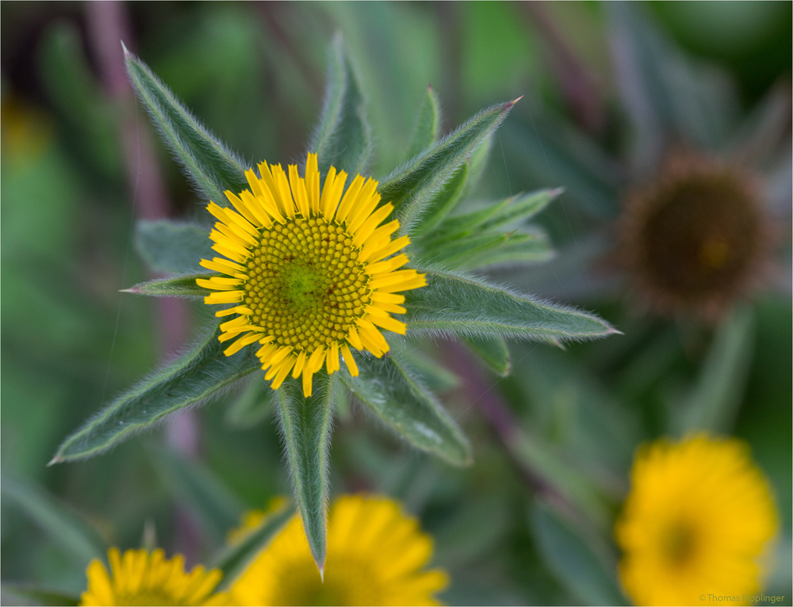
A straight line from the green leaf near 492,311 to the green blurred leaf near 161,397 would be 3.5 cm long.
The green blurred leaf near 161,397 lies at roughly 9.7 cm from the camera.
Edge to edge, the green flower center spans 1.3 cm.
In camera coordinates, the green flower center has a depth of 10.0 cm.
